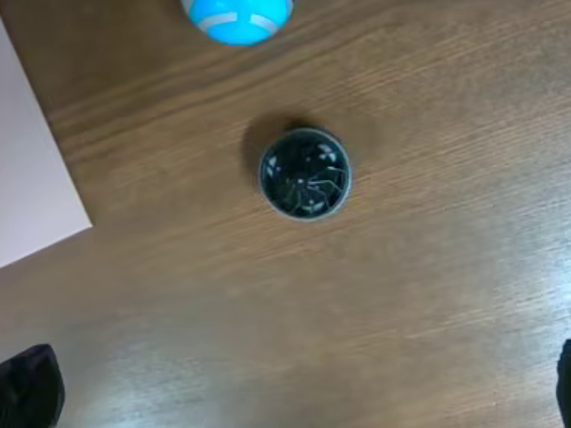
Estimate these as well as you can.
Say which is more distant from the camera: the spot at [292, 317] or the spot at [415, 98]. spot at [292, 317]
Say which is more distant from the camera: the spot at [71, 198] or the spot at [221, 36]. spot at [71, 198]
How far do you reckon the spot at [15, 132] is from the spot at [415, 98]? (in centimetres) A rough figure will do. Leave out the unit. 23
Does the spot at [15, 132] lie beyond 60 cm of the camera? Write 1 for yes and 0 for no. 0
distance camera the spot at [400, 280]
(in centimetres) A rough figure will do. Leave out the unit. 30
